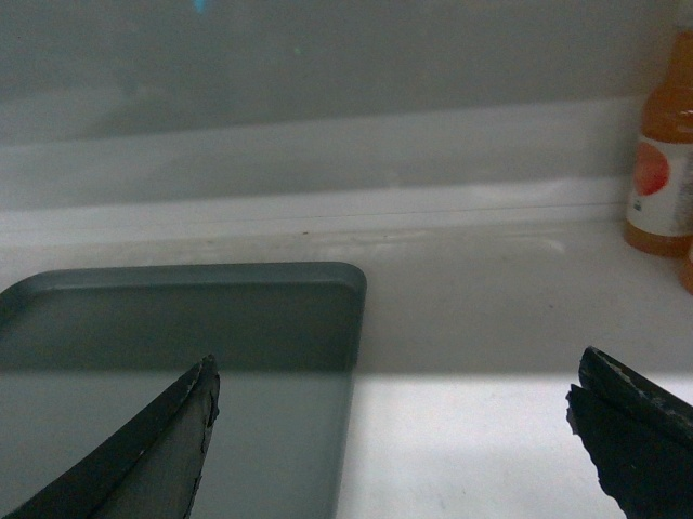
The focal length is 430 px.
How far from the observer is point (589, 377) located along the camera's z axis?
9.1 centimetres

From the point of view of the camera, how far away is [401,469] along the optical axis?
0.788 ft

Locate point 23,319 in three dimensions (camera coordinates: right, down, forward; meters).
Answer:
(-0.307, 0.050, 0.401)

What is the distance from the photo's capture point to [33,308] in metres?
0.414

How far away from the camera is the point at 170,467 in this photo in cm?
7.7

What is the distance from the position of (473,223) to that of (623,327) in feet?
0.605

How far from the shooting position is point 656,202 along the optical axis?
355 mm

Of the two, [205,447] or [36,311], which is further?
[36,311]

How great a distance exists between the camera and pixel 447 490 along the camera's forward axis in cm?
22.8

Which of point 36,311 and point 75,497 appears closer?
point 75,497

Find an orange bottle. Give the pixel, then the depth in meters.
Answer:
(663, 146), 0.332 meters

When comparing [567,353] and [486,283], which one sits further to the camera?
[486,283]

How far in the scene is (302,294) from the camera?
0.382 m

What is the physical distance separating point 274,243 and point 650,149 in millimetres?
351

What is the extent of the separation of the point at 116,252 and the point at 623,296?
509mm

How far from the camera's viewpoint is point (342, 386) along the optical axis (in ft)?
0.950

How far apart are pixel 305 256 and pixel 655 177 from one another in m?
0.313

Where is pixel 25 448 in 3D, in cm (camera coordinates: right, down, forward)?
(-21.0, 11.7, 27.7)
